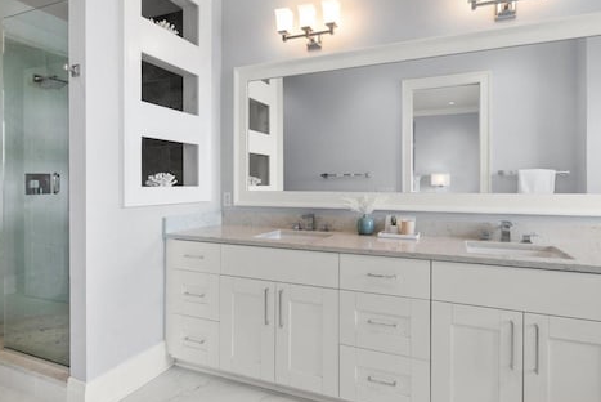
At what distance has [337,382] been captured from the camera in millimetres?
1643

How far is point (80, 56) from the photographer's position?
1702 mm

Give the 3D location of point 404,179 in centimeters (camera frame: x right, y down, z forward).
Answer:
(64, -13, 203)

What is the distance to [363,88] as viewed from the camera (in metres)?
2.12

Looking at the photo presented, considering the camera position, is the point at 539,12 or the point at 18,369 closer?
the point at 539,12

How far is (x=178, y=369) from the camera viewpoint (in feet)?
7.16

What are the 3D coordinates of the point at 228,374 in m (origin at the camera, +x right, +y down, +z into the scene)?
(-0.39, 0.97, 2.02)

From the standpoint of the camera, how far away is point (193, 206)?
2382 millimetres

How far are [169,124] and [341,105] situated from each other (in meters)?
1.07

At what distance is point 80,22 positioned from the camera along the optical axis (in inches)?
66.7

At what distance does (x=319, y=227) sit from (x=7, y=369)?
1.87m

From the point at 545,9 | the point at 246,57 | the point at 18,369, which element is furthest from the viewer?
the point at 246,57

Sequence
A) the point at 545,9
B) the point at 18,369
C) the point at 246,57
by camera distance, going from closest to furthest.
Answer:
the point at 545,9
the point at 18,369
the point at 246,57

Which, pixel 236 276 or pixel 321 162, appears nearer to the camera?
pixel 236 276

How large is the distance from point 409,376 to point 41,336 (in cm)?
213

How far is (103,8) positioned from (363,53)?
140 cm

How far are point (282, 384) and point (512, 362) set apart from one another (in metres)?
1.08

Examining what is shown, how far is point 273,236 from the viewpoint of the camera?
2.21 m

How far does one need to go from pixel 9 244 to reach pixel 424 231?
261cm

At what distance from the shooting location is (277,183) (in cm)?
241

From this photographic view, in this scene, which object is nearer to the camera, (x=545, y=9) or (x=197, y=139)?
(x=545, y=9)

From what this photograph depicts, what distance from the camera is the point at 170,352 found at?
2149 millimetres

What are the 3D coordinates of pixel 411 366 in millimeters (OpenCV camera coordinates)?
(488, 717, 1486)
